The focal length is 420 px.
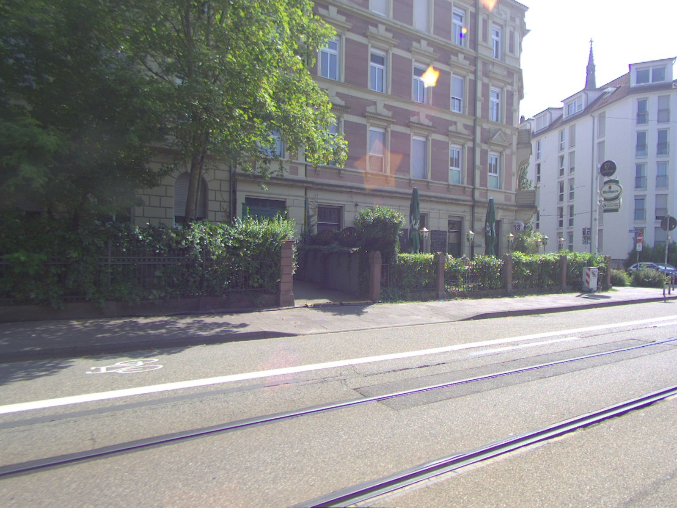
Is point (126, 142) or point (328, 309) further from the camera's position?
point (328, 309)

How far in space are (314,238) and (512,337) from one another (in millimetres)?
11076

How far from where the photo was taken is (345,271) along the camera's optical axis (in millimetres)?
13446

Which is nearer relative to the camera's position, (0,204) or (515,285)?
(0,204)

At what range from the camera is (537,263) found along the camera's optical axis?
55.1 feet

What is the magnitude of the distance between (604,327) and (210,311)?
8.65m

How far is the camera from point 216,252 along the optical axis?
10.2m

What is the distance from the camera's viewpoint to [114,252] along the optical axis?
30.0 feet

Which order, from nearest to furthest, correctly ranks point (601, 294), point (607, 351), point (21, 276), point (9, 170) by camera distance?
1. point (607, 351)
2. point (9, 170)
3. point (21, 276)
4. point (601, 294)

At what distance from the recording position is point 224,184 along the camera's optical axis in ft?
52.7

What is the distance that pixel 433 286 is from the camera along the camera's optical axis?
13749mm

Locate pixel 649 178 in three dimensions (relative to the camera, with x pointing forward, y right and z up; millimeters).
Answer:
(35425, 26892, 6256)

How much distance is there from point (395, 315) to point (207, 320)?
4482 millimetres

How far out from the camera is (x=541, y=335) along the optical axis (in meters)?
7.89

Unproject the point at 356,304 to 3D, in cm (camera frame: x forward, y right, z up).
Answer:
(1144, 49, -133)

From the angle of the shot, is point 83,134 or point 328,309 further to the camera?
point 328,309

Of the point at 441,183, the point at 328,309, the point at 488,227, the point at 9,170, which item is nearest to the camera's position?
the point at 9,170

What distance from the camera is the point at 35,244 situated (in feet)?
28.0

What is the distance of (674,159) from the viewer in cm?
3514

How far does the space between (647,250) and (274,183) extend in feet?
108

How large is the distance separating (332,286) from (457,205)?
11.1 meters

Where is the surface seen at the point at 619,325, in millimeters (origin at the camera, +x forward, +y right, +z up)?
(8986, 6166, -1513)

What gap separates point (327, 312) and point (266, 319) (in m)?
1.88
